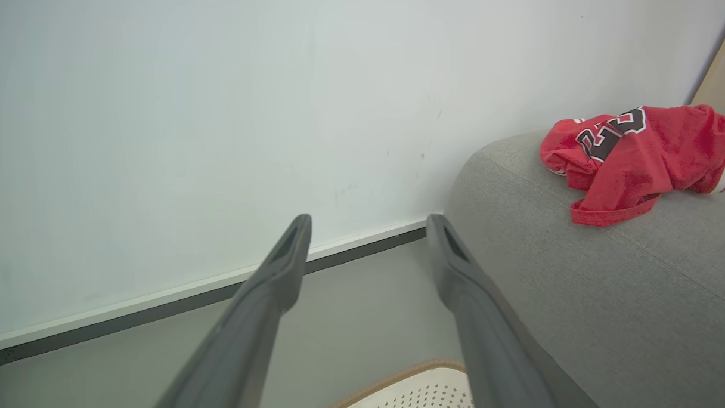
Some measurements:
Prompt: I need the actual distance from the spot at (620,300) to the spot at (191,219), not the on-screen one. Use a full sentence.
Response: The distance separating the spot at (620,300) and the spot at (191,219) is roughly 639mm.

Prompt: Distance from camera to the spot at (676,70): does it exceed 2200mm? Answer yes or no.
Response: no

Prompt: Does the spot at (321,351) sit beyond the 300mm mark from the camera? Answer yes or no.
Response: yes

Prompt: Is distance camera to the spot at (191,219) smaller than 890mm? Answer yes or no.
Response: yes

